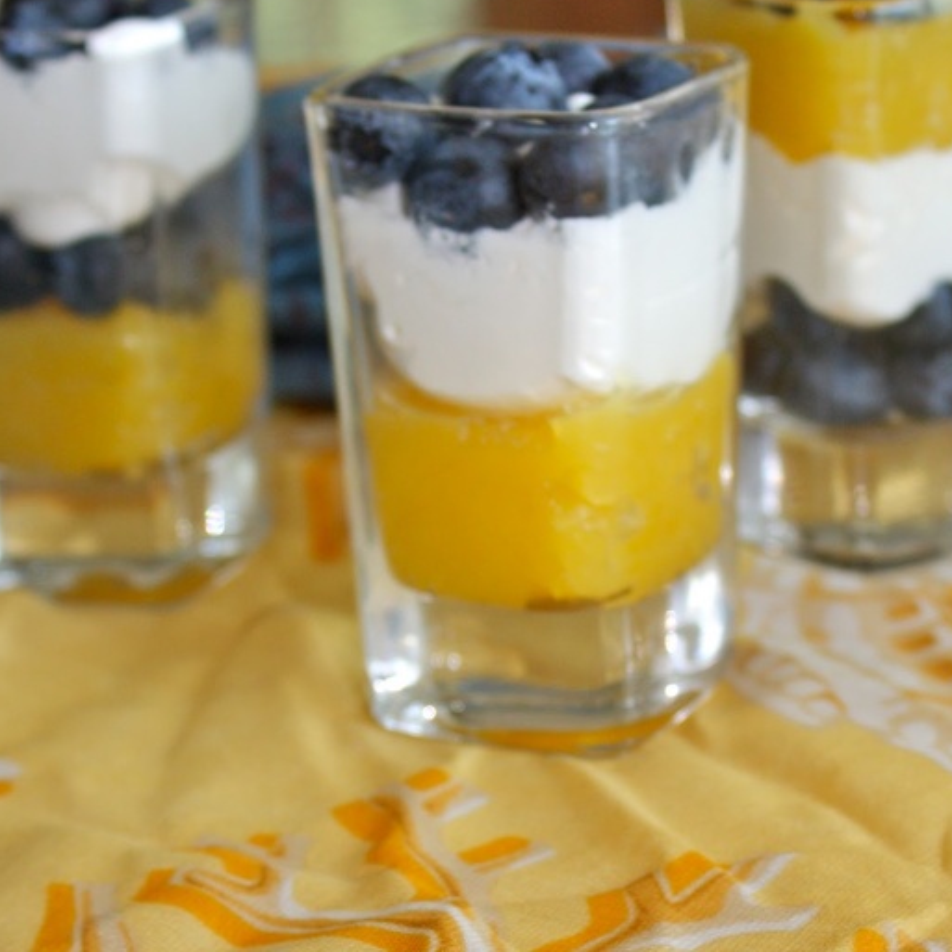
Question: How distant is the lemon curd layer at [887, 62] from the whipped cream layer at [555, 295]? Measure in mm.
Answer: Approximately 61 millimetres

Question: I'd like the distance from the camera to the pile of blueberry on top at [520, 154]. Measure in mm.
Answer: Approximately 328 millimetres

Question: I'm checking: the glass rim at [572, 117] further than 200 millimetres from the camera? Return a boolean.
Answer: True

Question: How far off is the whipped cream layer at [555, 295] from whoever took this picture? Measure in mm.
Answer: Approximately 332 millimetres

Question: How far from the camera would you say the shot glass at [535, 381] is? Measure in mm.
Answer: Approximately 336 millimetres

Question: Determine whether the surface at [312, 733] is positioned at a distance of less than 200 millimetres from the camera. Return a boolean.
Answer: False

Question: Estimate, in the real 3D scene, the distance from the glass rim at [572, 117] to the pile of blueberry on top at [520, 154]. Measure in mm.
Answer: Approximately 7 millimetres

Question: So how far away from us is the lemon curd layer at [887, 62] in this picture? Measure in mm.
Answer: Approximately 366 millimetres

